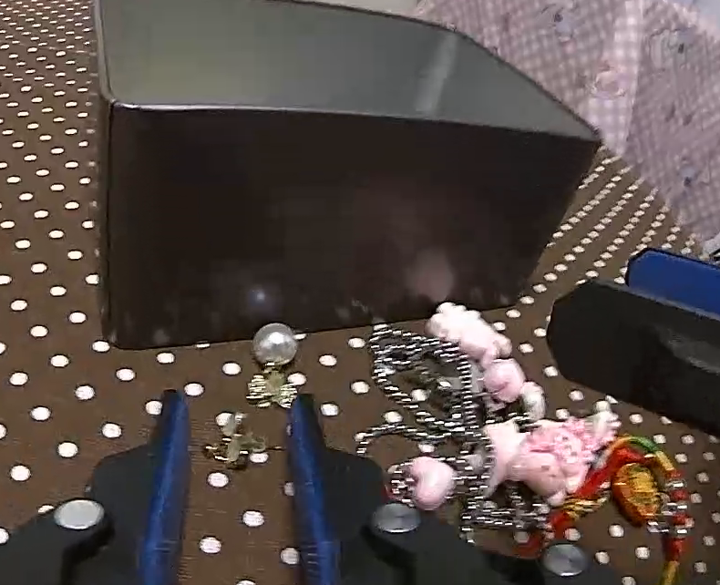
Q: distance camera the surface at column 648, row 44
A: approx. 707 mm
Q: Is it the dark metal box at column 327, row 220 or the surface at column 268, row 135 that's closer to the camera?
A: the surface at column 268, row 135
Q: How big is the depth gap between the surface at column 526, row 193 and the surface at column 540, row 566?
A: approx. 81 mm
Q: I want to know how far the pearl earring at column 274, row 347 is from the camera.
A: approx. 140 mm
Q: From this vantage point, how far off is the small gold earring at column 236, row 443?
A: approx. 124 mm
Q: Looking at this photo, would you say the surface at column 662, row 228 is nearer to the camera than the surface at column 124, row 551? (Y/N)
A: N
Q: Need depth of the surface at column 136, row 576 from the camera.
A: approx. 64 mm
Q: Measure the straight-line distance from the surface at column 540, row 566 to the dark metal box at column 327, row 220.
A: approx. 88 mm
